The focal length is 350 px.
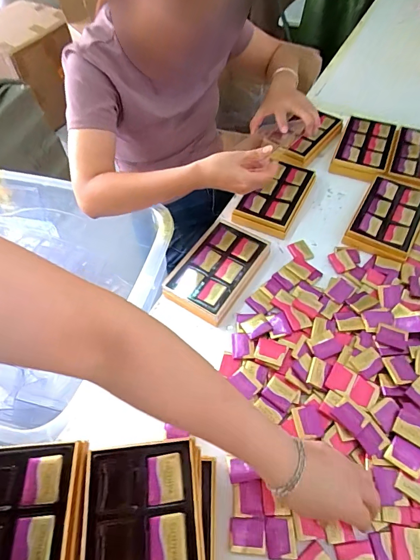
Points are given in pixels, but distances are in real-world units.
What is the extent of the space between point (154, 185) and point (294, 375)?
1.178ft

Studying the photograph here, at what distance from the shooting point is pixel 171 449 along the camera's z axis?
1.127ft

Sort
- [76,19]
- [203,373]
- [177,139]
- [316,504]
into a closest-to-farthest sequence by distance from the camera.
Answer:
[203,373]
[316,504]
[177,139]
[76,19]

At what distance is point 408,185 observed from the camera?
672 mm

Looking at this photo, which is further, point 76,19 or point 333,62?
point 76,19

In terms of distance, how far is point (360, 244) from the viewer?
0.615 m

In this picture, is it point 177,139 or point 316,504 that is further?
point 177,139

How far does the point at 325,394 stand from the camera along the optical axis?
477mm

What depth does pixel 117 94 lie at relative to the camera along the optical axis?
634 mm

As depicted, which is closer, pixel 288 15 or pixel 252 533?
pixel 252 533

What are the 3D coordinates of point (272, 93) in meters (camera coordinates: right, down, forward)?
(0.116, -0.348, 0.660)

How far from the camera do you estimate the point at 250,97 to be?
1.669 meters

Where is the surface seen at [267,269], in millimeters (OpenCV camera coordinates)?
(97, -18, 601)

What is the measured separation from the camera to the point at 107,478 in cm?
33.4

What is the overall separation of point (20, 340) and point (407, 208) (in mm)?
654

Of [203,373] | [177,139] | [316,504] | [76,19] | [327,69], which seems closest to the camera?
[203,373]

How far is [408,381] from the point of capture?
1.506 ft

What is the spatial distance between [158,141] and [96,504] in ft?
2.117

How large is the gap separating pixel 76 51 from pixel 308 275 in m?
0.542

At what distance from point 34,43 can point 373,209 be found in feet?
8.209

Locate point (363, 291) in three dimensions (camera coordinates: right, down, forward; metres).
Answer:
(0.245, 0.019, 0.563)

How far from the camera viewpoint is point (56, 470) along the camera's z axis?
0.339 metres

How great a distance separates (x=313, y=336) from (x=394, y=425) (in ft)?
0.483
